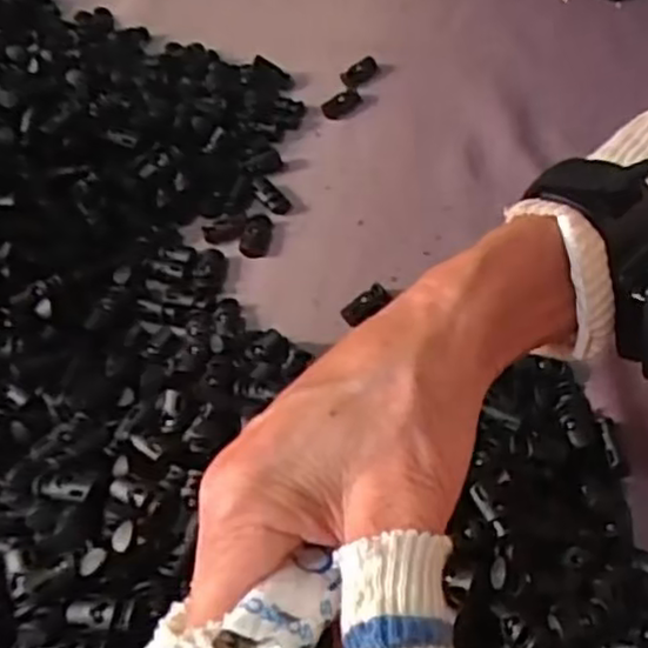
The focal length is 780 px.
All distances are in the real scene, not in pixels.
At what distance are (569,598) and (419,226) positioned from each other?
0.239 metres

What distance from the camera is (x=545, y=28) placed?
0.549 meters

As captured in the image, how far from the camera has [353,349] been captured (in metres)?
0.219

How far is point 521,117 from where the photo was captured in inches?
19.87

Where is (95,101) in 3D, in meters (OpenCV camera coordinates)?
(-0.136, -0.140, 0.507)

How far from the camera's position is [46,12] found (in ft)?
2.074

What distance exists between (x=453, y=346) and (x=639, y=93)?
1.266ft

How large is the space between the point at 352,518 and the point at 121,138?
1.202 feet

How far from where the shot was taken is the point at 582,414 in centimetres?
36.8

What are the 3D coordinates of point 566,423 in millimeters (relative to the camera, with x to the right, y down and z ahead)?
(118, 48, 368)

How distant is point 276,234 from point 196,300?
6.4cm

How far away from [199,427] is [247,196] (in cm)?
18.2

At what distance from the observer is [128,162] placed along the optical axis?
500 mm

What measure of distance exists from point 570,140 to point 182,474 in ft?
1.055

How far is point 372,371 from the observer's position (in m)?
0.213

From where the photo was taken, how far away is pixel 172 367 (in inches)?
17.14

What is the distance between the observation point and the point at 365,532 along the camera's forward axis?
19.5 cm

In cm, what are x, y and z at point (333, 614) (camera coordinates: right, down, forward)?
(0.4, 7.1, 20.4)
